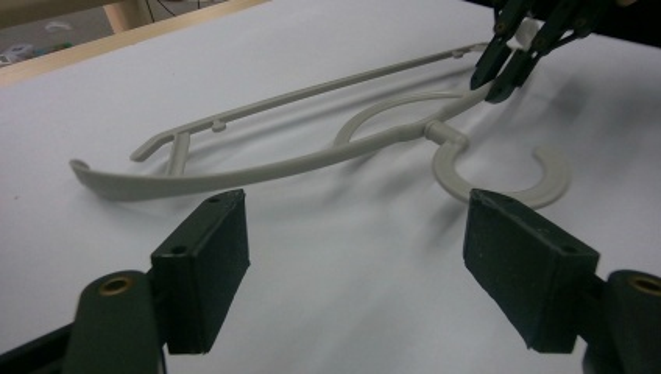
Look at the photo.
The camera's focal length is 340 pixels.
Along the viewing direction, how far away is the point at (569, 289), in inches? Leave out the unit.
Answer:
2.7
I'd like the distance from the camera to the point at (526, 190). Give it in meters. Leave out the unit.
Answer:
0.233
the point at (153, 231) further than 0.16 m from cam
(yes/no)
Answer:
Yes
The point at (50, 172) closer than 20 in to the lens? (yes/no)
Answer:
Yes
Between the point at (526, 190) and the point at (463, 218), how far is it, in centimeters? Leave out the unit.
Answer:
5.4
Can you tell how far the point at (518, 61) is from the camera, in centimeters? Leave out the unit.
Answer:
23.1
